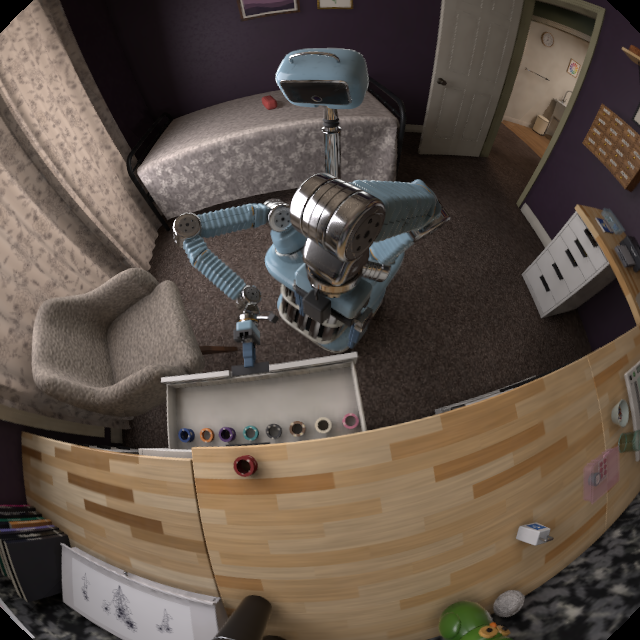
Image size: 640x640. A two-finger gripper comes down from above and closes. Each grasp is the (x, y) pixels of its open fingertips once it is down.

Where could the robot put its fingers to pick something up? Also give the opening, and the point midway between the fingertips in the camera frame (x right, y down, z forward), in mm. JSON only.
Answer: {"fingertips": [[241, 451], [253, 478]], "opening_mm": 65, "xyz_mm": [-157, 313, 484]}

